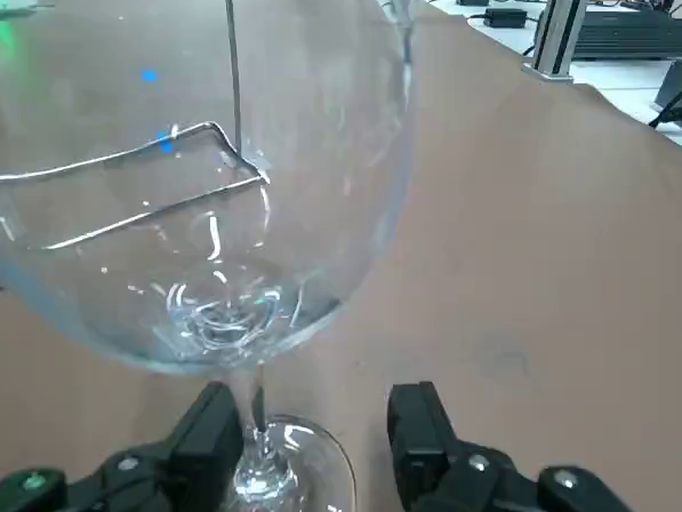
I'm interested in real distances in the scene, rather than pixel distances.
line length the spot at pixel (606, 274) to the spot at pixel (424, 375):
15 centimetres
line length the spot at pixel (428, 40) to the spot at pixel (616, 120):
42 centimetres
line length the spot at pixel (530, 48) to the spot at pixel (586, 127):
38 centimetres
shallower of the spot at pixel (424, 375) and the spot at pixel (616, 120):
the spot at pixel (424, 375)
